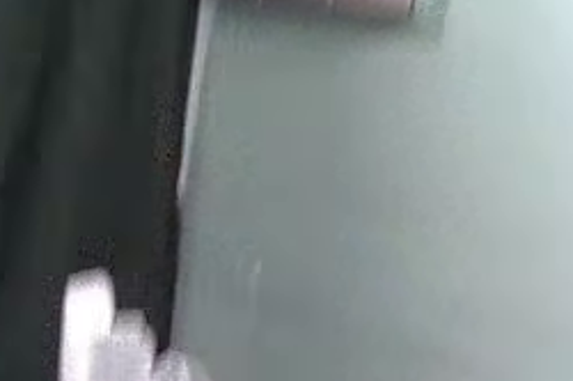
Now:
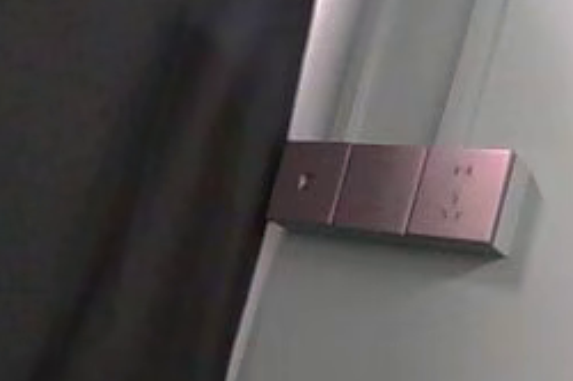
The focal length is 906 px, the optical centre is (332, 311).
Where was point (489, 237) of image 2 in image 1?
[409, 5]
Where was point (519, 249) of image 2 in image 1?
[437, 11]
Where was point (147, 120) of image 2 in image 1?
out of view
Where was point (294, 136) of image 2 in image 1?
out of view
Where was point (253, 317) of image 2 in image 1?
[199, 85]
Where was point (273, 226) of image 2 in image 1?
out of view
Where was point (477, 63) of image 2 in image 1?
out of view
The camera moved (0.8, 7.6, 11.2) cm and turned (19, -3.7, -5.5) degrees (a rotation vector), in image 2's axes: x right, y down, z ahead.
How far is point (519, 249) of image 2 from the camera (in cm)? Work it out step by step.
In image 1: (437, 11)
Lens distortion: small
Without the rotation = (437, 11) rotated by (-19, 3.7, 5.5) degrees = (504, 334)
Shift in y = 334 - 249 = 85 px
Pixels from centre = 334 - 311 = 23 px
Depth = (focal length * move down - pixels from centre * move ahead) / shift = (906 * 7.6 - 23 * 11.2) / 85 = (6885.6 - 257.6) / 85 = 6628 / 85 = 78.0 cm
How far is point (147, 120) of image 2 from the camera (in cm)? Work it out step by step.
In image 1: out of view, so can't triangulate
Estimated depth ≈ 86.5 cm
